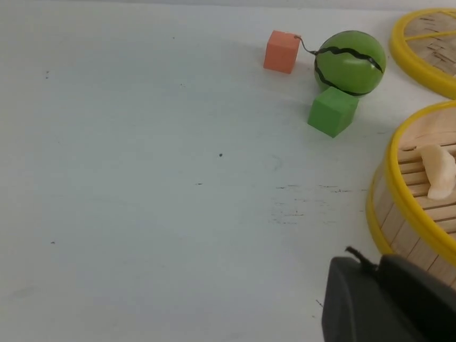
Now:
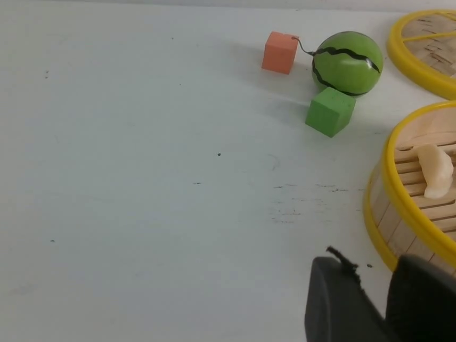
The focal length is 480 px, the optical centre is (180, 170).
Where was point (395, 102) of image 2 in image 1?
[397, 102]
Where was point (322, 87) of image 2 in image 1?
[324, 86]
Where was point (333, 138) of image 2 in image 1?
[335, 138]
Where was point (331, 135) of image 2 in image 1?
[333, 135]
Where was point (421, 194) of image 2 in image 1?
[425, 195]
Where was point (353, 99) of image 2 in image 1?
[356, 99]
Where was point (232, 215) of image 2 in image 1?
[234, 216]
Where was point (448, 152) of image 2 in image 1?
[451, 152]
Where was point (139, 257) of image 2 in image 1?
[140, 259]
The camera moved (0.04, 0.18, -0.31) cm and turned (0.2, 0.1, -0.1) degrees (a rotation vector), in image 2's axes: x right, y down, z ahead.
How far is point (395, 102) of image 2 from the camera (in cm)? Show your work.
Match in image 1: (397, 102)
Lens distortion: small
With the camera's turn undone = (397, 102) rotated by (-0.2, -0.1, 0.1) degrees = (396, 104)
Shift in y = 104 - 102 = 2 px, too small to triangulate
Estimated depth ≈ 56.7 cm
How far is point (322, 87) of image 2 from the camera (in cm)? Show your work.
Match in image 1: (324, 86)
Lens distortion: small
With the camera's turn undone = (324, 86) rotated by (-0.2, -0.1, 0.1) degrees = (323, 88)
Shift in x = 323 - 322 = 1 px, too small to triangulate
Estimated depth ≈ 54.4 cm
